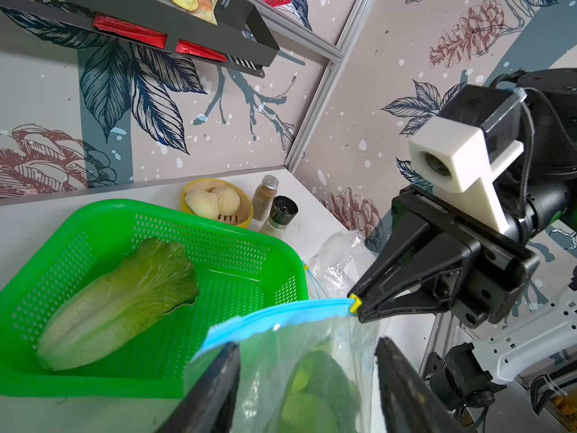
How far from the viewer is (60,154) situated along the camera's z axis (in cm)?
50.2

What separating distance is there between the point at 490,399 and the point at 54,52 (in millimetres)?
905

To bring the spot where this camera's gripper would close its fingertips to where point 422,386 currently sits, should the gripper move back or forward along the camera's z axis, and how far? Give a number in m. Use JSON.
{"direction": "back", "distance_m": 0.028}

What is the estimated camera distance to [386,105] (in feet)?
2.447

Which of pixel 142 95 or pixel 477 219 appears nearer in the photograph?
pixel 477 219

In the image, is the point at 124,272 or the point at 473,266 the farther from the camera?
the point at 124,272

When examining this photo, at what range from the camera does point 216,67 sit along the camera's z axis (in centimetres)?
60.8

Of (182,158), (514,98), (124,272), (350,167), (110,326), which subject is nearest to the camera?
(514,98)

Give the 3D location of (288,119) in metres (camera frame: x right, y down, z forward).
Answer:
(0.002, -0.342, 0.913)

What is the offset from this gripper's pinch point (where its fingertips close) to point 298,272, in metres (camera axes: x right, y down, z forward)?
(0.013, 0.053, 0.378)

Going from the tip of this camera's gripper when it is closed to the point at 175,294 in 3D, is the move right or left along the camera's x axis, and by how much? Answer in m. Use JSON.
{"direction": "left", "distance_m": 0.166}

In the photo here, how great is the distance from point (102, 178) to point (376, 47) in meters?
0.816

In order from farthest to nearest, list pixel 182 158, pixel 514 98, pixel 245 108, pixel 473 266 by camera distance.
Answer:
1. pixel 245 108
2. pixel 182 158
3. pixel 473 266
4. pixel 514 98

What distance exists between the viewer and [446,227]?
16.3 cm

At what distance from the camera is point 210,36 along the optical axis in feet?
1.202

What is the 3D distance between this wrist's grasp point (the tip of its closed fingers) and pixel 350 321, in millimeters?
76

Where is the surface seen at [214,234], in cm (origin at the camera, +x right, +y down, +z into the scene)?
(-13.9, 3.1, 47.6)

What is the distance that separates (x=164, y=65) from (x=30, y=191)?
0.346m

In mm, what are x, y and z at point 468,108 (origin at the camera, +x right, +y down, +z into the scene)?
(95, -53, 120)

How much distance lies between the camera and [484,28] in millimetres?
554

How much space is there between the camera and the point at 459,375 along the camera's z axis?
0.440 metres

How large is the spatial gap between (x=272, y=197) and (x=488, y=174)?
541 mm

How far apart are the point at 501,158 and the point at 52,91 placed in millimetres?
634

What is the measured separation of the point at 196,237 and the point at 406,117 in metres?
0.670

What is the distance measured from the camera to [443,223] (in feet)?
0.546

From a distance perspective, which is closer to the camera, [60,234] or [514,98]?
[514,98]

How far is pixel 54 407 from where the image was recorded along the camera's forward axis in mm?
307
